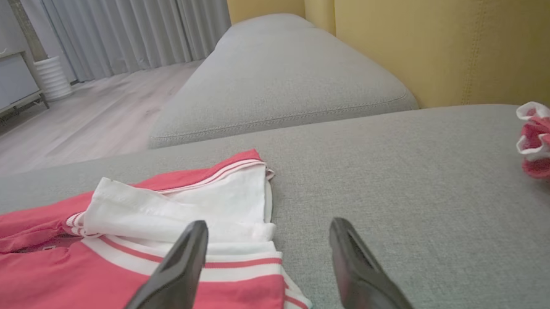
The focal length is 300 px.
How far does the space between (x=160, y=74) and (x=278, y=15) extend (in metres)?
1.47

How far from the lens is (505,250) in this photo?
0.603 feet

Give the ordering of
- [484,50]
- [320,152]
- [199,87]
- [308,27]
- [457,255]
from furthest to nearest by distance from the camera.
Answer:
[308,27], [199,87], [484,50], [320,152], [457,255]

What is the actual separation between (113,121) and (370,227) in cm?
208.6

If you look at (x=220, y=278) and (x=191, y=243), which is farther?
(x=220, y=278)

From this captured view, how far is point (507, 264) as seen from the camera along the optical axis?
17.4cm

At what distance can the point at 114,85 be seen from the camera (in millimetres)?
3136

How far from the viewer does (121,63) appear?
3.59 meters

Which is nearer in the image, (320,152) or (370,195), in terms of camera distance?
(370,195)

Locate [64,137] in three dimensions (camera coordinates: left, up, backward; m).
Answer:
(1.288, 0.108, -1.846)

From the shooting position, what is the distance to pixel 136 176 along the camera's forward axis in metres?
0.34

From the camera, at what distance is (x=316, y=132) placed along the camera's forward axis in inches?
15.20

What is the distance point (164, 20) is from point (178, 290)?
3.82m

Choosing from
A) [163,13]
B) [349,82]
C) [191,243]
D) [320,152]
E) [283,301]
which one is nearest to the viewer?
[191,243]

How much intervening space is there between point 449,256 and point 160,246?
0.621 ft

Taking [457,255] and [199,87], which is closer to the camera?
[457,255]

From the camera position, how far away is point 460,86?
21.60 inches

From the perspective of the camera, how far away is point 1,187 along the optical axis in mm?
392

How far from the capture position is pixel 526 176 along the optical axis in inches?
9.78

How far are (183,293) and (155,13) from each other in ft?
12.62

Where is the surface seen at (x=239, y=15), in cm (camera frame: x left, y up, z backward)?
(28.7, 110.8, -264.3)

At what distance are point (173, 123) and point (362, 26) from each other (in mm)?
723

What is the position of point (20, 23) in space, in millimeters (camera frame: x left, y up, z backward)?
(2257, 1162, -2756)
